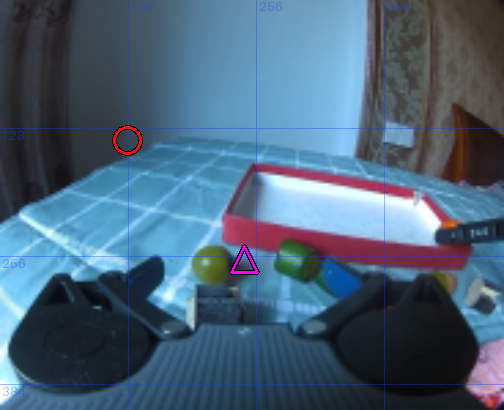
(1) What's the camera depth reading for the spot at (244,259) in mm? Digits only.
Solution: 225
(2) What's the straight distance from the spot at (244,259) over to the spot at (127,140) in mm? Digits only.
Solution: 857
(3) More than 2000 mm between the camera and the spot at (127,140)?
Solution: No
